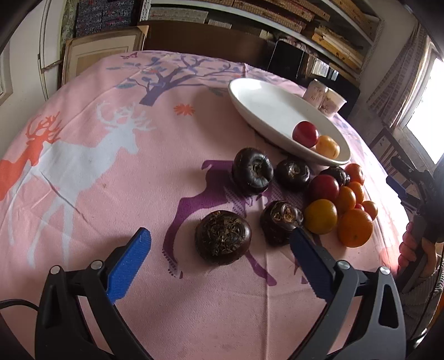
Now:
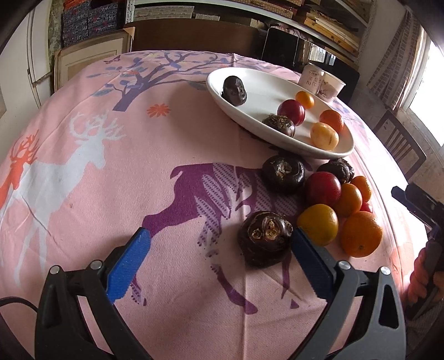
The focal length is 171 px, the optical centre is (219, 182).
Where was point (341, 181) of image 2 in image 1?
[339, 183]
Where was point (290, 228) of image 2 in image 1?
[301, 215]
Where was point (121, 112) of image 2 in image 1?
[148, 106]
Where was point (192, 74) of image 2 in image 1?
[209, 80]
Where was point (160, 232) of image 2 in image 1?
[195, 212]
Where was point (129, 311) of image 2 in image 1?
[165, 284]
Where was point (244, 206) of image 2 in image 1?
[263, 197]
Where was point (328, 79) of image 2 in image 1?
[331, 95]
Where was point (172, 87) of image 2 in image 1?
[194, 90]
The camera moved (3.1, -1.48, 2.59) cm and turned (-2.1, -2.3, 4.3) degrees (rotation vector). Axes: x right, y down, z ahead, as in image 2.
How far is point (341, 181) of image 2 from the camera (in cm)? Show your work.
In image 1: (339, 183)
Lens distortion: too large to triangulate
Depth ≈ 14.9 cm
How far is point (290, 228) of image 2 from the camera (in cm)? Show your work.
In image 1: (301, 215)
Lens distortion: too large to triangulate
Depth ≈ 11.8 cm
